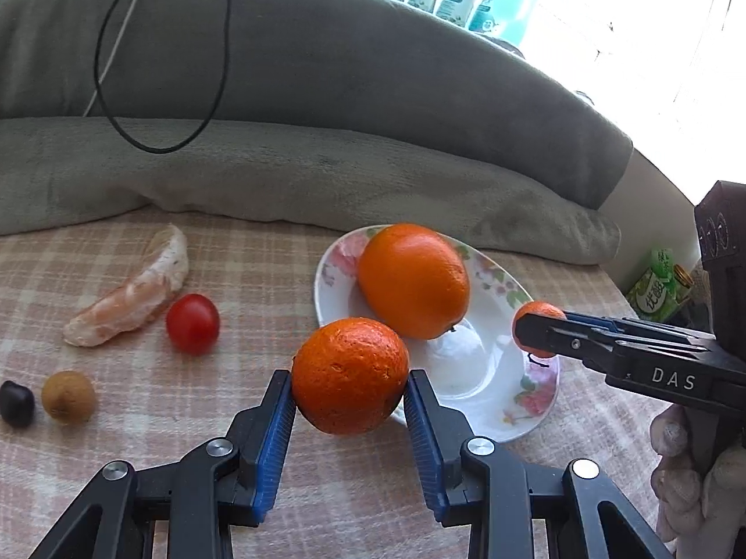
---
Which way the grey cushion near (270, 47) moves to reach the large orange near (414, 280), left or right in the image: right.
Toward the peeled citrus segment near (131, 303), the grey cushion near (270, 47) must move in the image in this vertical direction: down.
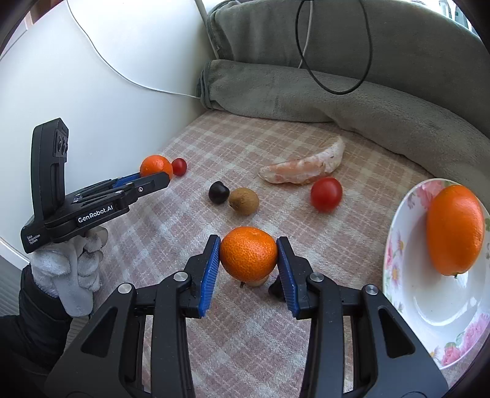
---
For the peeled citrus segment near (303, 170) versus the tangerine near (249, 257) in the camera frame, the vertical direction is up.
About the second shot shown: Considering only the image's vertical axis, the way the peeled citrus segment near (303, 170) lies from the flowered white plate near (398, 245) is up.
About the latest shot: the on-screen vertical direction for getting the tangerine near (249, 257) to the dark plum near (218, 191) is up
